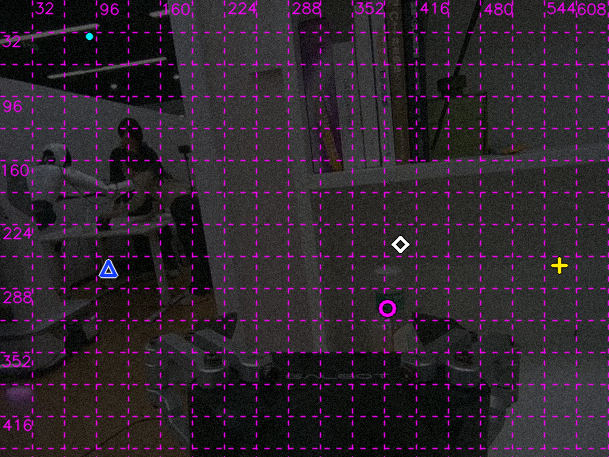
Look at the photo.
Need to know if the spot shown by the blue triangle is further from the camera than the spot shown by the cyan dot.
no
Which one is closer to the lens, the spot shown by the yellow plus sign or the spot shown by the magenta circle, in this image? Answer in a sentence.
Of the spot shown by the magenta circle and the spot shown by the yellow plus sign, the one nearer the lens is the spot shown by the magenta circle.
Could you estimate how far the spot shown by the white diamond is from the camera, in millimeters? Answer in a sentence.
The distance between the lens and the spot shown by the white diamond is 727 mm.
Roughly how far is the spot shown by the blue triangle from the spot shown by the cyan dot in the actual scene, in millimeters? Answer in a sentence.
Taking depth into account, the spot shown by the blue triangle and the spot shown by the cyan dot are 4220 mm apart.
